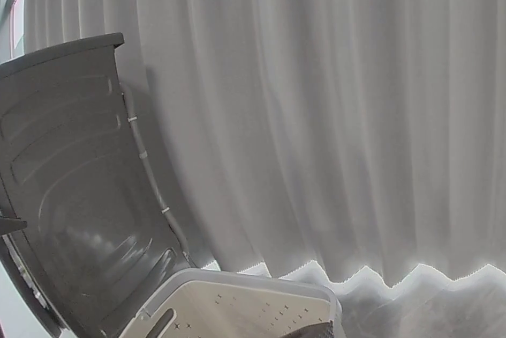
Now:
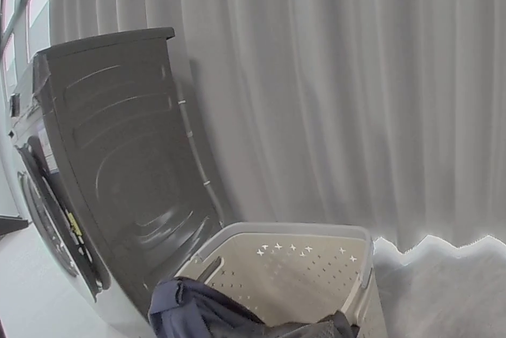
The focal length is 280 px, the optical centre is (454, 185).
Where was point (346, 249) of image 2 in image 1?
[309, 308]
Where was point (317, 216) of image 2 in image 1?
[293, 241]
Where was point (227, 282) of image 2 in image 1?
[183, 336]
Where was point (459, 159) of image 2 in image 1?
[454, 181]
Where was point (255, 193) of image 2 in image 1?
[225, 216]
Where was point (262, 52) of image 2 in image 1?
[220, 55]
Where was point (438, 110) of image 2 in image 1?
[429, 122]
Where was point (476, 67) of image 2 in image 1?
[475, 70]
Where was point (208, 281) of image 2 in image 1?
out of view
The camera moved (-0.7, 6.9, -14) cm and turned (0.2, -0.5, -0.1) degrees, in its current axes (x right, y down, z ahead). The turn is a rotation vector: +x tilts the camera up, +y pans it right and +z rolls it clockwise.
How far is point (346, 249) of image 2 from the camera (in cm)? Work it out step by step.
Same point in image 1: (309, 308)
Lens distortion: too large to triangulate
Depth by eye ≈ 53.7 cm
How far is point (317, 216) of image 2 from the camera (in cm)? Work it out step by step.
Same point in image 1: (293, 241)
Lens distortion: too large to triangulate
Depth by eye ≈ 95.7 cm
